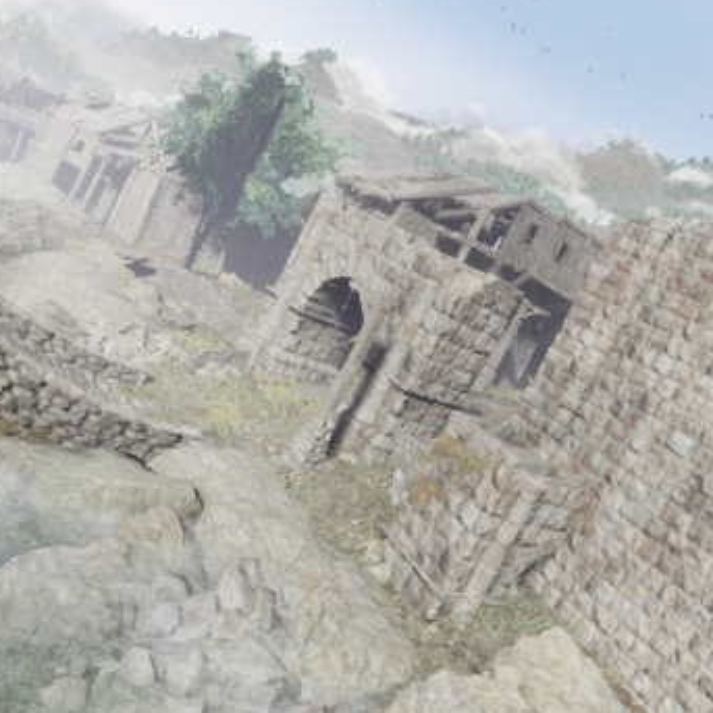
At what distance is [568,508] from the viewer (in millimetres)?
13891

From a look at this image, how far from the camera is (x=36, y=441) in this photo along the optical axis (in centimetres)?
1436

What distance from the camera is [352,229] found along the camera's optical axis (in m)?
21.2

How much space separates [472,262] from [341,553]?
20898 millimetres

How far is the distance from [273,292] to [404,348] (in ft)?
21.4

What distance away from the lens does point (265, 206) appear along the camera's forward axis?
3786 cm

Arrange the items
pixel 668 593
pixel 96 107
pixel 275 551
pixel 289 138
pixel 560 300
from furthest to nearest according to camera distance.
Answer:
1. pixel 96 107
2. pixel 289 138
3. pixel 560 300
4. pixel 275 551
5. pixel 668 593

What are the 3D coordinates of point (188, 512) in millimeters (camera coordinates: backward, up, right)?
(-14044, -3209, -3447)

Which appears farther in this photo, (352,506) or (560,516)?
(352,506)

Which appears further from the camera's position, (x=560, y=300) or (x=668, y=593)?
(x=560, y=300)

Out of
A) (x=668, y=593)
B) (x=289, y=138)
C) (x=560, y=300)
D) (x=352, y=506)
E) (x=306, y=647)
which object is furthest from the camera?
(x=289, y=138)

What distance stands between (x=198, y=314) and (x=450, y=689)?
20441 mm

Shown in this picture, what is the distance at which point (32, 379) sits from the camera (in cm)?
1374

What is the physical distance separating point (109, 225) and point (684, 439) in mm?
42567

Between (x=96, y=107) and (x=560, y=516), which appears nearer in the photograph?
(x=560, y=516)

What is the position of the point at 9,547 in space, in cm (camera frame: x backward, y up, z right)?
(-1208, -334, -607)

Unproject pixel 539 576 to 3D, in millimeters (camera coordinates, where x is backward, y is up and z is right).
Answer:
(-14426, -4770, 4011)

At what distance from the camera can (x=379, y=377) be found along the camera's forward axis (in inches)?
728

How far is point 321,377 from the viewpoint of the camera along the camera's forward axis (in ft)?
77.2

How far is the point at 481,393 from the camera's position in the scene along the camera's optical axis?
29895mm

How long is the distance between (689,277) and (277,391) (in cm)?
1219

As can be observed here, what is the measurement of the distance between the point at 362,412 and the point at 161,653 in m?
9.32

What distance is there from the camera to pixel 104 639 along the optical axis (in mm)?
10694
